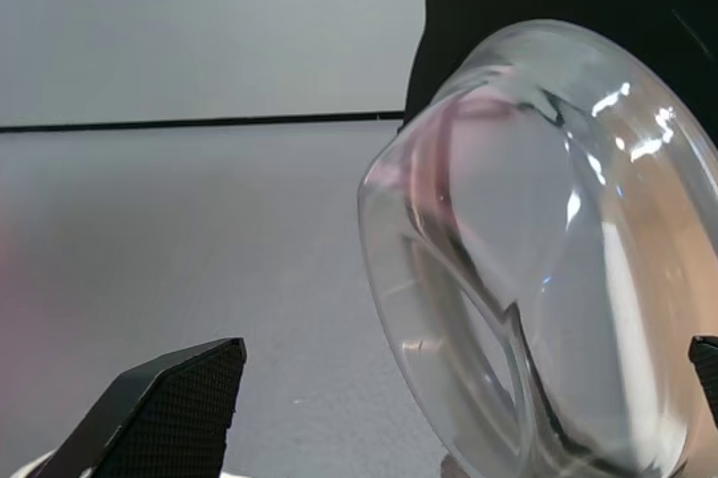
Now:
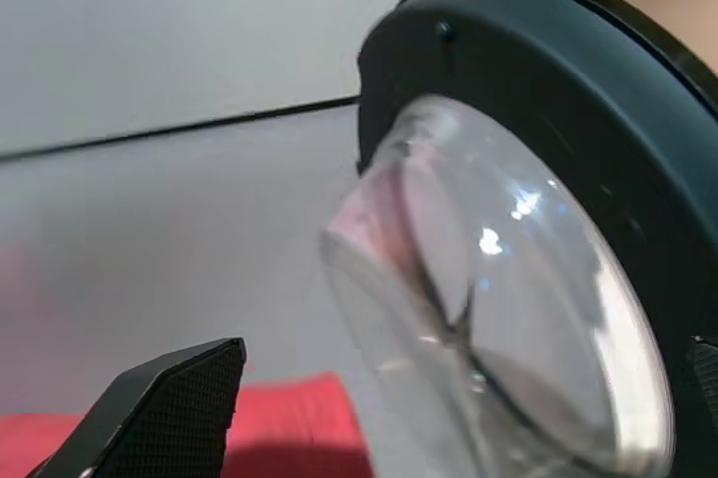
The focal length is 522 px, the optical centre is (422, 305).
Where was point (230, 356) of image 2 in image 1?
on the gripper
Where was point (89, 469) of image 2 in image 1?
on the gripper
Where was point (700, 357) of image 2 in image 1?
on the gripper
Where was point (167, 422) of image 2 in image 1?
on the gripper
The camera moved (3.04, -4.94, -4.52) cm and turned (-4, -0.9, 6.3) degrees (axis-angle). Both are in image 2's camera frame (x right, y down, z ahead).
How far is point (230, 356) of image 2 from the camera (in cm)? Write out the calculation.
In image 1: it moves with the camera, so can't triangulate
Estimated depth: about 10.0 cm
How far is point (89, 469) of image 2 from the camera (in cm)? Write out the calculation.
In image 1: it moves with the camera, so can't triangulate
Estimated depth: about 6.1 cm
